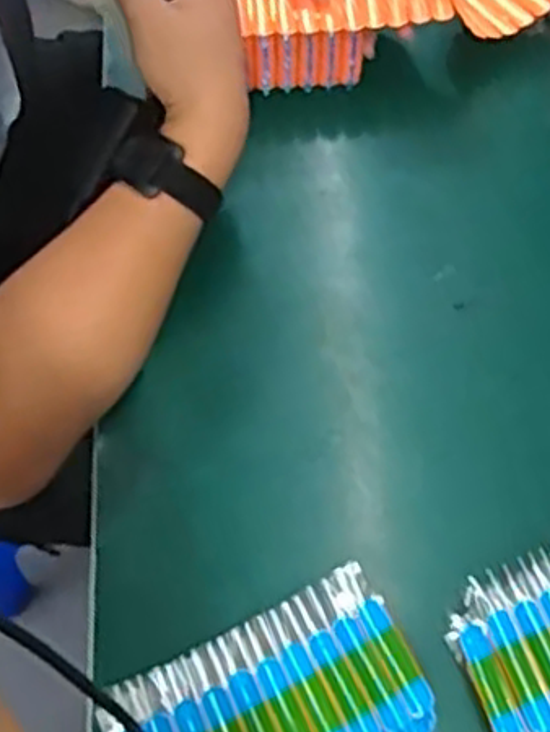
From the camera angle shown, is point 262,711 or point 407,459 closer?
point 262,711

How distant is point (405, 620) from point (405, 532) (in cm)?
5.0

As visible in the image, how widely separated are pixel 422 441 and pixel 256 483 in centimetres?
10.4

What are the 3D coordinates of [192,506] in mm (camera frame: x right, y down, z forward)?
(-48, 82, 628)

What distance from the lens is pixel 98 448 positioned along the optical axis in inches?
25.64

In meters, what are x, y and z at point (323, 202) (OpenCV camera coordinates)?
(0.033, -0.113, 0.696)

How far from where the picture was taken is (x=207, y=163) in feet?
1.986

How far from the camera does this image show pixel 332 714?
0.549m

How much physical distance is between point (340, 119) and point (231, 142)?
171 millimetres

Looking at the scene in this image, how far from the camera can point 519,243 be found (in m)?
0.681

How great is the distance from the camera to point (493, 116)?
2.384 ft

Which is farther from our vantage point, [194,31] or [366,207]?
[366,207]

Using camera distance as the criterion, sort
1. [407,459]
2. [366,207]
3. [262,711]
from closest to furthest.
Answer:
1. [262,711]
2. [407,459]
3. [366,207]

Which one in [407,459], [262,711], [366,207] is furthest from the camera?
[366,207]

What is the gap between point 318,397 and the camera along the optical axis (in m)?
0.648

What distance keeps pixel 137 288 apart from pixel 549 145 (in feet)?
1.055

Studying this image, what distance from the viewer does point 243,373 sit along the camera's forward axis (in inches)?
25.87

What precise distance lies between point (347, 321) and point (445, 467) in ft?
0.373

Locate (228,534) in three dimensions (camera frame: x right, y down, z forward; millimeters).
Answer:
(-26, 97, 621)

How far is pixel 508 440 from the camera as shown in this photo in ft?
2.065

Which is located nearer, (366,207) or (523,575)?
(523,575)

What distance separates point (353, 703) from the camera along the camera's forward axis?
1.804 feet

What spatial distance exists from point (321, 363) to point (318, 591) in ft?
0.468
